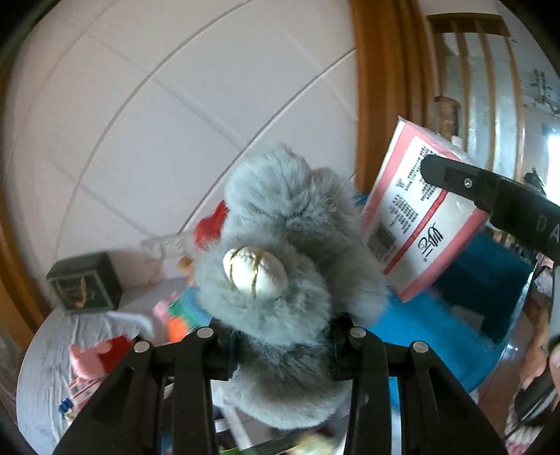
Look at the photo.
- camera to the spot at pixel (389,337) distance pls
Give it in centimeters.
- 25.5 cm
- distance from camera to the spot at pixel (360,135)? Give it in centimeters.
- 70.6 cm
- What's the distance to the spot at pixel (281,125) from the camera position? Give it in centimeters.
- 66.1 cm
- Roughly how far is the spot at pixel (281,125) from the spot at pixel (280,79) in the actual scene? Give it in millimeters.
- 169 mm
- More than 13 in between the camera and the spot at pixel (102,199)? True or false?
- True
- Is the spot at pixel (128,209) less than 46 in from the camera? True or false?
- True
